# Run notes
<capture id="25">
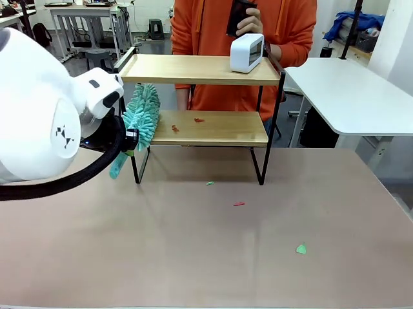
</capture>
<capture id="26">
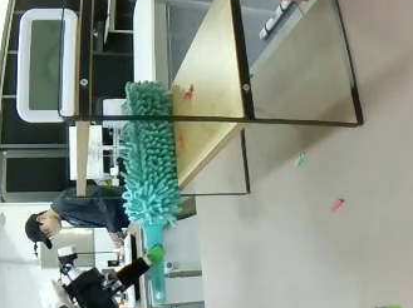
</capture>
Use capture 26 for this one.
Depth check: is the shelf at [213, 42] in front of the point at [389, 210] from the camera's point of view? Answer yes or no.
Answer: no
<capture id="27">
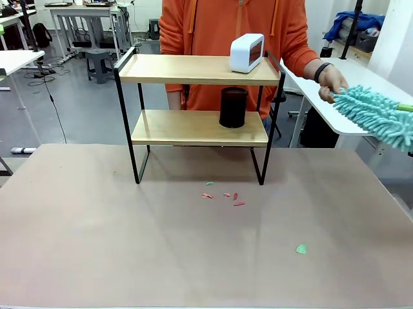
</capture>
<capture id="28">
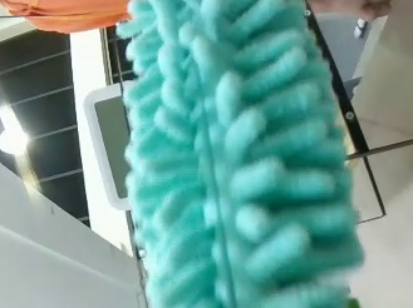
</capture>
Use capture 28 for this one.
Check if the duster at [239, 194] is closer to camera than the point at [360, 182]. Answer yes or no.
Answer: yes
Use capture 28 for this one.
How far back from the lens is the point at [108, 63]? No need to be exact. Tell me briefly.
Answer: Looks like 570 centimeters.
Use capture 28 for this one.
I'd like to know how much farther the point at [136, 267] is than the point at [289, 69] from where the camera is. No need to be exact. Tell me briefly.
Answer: Depth difference is 567 centimeters.
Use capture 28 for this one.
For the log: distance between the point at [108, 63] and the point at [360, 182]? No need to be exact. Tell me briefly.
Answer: Roughly 523 centimeters in a straight line.
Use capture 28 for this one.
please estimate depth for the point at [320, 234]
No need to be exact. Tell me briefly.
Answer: It's about 11 centimeters away.
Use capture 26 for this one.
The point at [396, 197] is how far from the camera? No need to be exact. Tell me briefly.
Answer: 48 centimeters or so.
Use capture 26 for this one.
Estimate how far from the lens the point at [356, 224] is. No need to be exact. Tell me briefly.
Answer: Somewhere near 55 centimeters.
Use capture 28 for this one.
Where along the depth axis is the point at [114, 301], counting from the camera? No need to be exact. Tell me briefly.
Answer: The depth is 458 centimeters.
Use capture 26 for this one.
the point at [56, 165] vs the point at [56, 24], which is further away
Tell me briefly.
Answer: I think the point at [56, 165].
